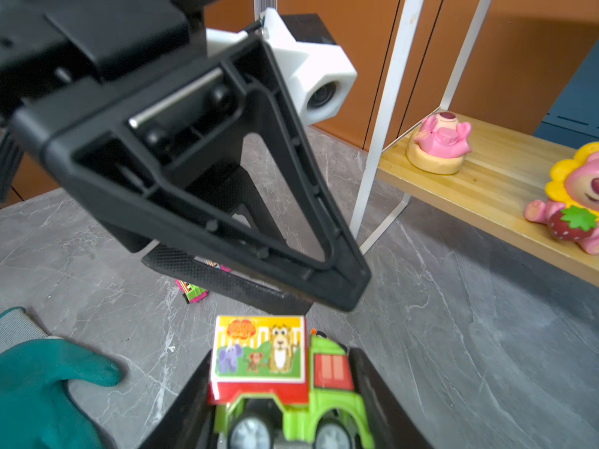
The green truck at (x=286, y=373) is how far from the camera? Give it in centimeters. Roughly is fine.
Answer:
8 centimeters
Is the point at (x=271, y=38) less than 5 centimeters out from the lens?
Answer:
no
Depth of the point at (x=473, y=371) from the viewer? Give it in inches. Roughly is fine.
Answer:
11 inches
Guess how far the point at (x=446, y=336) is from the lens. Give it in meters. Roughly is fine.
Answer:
0.31 meters
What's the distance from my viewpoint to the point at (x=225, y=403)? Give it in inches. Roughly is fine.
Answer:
3 inches
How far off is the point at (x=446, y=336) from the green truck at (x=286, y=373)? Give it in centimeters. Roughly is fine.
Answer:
30 centimeters
